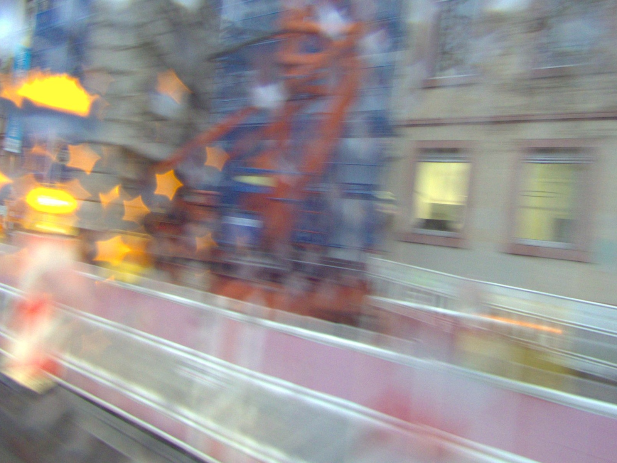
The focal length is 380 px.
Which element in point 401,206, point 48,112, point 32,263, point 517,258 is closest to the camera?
point 32,263

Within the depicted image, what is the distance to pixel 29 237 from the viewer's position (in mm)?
2796

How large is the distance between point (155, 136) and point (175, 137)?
603 mm

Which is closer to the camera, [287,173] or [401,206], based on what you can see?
[287,173]

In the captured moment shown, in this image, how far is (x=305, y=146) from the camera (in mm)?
5020

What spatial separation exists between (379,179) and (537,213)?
262 inches

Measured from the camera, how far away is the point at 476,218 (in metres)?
8.51

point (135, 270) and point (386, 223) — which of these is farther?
point (386, 223)

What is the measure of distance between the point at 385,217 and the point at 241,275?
542cm

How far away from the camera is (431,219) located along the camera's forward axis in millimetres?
11731

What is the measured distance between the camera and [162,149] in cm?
523

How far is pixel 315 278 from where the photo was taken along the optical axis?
33.7 ft

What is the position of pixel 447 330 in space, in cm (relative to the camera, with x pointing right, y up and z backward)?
(229, -159, -635)

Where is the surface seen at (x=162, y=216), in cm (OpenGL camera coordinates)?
(-200, 20, -517)

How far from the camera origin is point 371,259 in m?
7.76

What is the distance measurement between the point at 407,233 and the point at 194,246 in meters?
5.73

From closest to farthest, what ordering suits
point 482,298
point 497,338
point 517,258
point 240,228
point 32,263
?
point 32,263
point 240,228
point 497,338
point 482,298
point 517,258

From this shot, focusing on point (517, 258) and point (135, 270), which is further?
point (517, 258)

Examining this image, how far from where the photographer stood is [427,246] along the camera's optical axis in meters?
8.97

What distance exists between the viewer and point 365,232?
383 inches

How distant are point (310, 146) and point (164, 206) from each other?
2.22 metres

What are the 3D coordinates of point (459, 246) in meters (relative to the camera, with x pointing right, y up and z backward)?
(3.37, -0.32, -8.61)

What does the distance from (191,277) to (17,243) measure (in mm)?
2533
